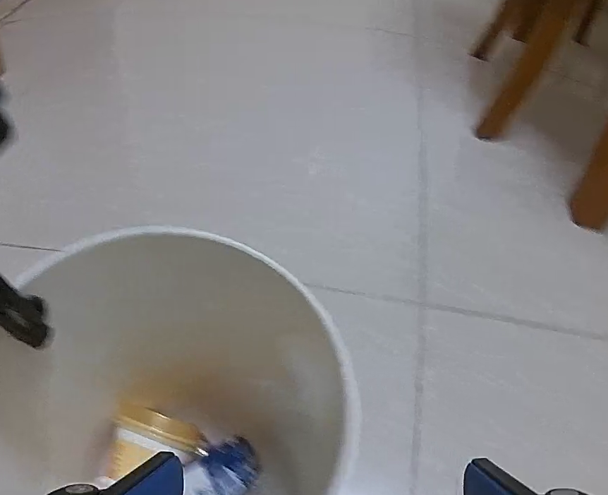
What distance separates the point at 476,258 from the camera? -> 694 millimetres.
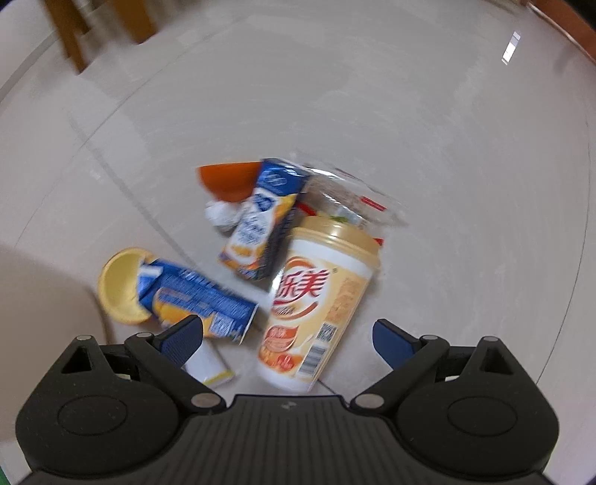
What distance separates the point at 325,139 from the camera? -> 323 millimetres.
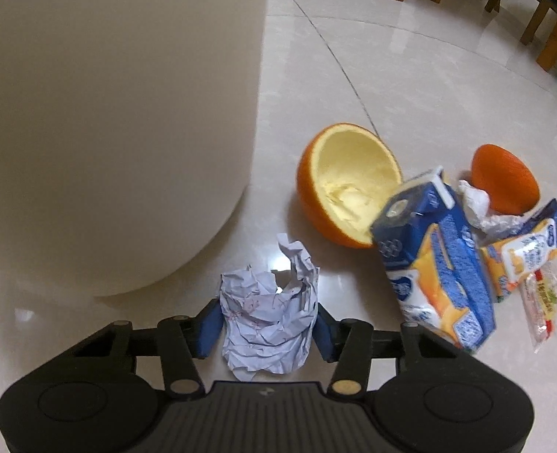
What distance separates the point at 221,244 from the camera? -> 192 millimetres.
